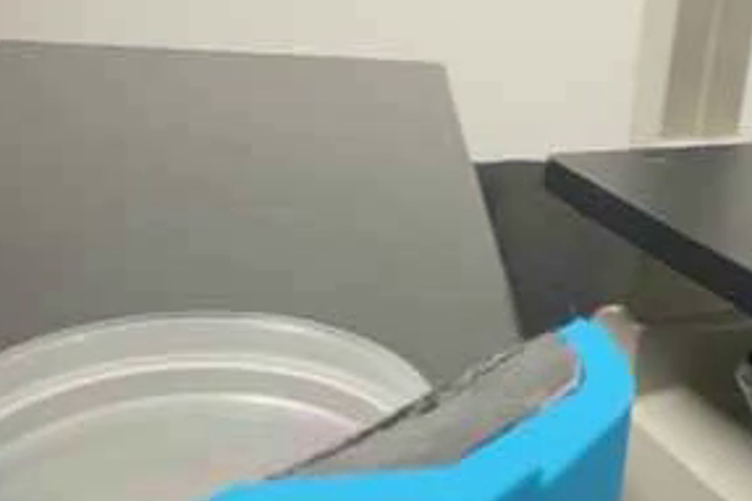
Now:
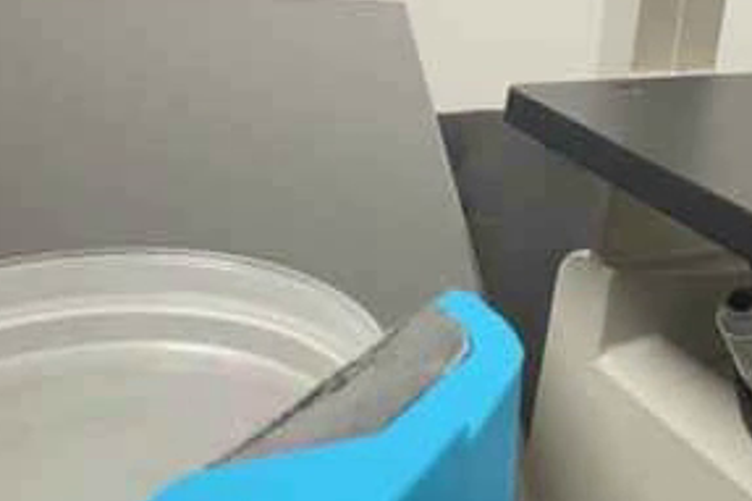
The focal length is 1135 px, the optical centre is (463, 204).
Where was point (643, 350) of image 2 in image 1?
[670, 400]
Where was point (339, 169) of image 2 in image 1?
[389, 230]
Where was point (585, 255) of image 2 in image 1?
[616, 311]
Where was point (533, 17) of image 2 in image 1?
[560, 68]
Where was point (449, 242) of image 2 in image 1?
[492, 301]
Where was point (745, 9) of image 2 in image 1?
out of view
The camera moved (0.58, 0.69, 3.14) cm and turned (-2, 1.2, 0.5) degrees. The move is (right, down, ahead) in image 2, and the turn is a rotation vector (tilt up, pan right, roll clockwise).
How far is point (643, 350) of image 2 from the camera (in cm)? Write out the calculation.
Same point in image 1: (670, 400)
Lens distortion: small
Corrected for the turn = (670, 400) rotated by (2, -1.2, -0.5) degrees = (646, 357)
Disparity in y = 357 − 350 = 7 px, too small to triangulate
Estimated depth ≈ 39.8 cm
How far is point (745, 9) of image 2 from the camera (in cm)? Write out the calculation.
Same point in image 1: out of view, so can't triangulate
Estimated depth ≈ 121.7 cm
